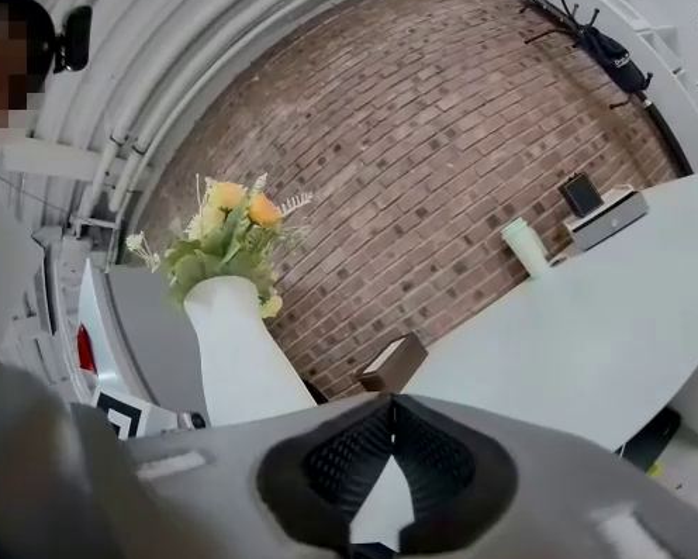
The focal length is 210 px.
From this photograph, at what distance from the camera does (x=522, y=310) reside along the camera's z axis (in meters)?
0.444

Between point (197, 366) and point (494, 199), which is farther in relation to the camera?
point (494, 199)

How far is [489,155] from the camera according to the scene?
0.613 meters

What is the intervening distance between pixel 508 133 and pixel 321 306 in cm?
100.3

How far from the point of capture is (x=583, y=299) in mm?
277

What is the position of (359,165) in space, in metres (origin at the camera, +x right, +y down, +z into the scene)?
(0.030, -0.440, 0.776)

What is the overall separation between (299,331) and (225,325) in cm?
74.7

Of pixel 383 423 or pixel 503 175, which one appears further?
pixel 503 175

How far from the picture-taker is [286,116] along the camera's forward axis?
2.881ft

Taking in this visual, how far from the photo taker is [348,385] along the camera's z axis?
2.770 feet

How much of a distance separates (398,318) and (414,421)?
27.68 inches

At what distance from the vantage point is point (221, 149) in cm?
102.1

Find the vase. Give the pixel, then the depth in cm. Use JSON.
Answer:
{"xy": [239, 351], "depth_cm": 17.3}

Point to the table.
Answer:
(612, 314)

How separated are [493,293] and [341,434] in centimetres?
76.5

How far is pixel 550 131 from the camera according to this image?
511mm

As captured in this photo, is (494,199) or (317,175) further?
(317,175)

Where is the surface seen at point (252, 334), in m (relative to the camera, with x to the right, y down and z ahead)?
(-0.090, 0.049, 0.190)

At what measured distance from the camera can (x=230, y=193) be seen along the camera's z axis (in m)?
0.205
